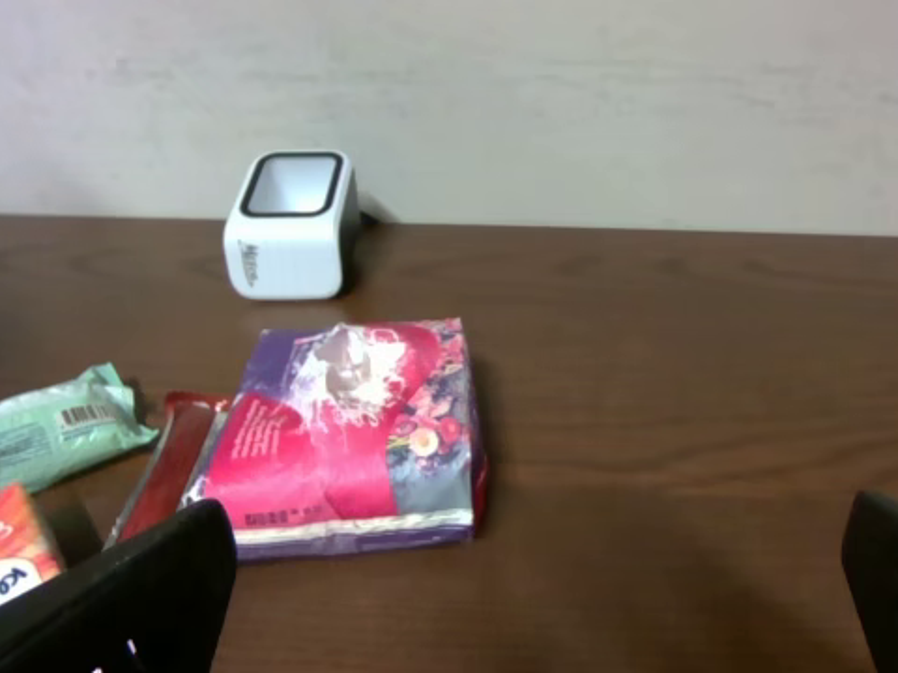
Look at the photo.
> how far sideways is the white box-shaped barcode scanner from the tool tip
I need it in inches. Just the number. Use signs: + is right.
-7.0
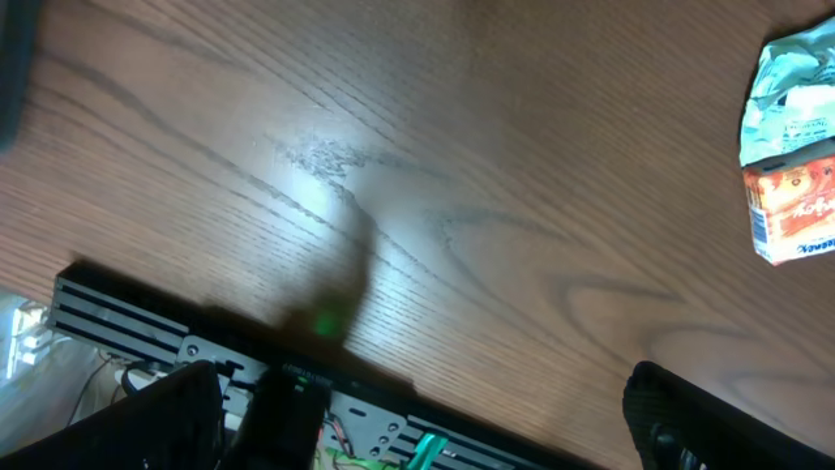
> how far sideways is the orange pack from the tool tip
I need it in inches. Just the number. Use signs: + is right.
9.5
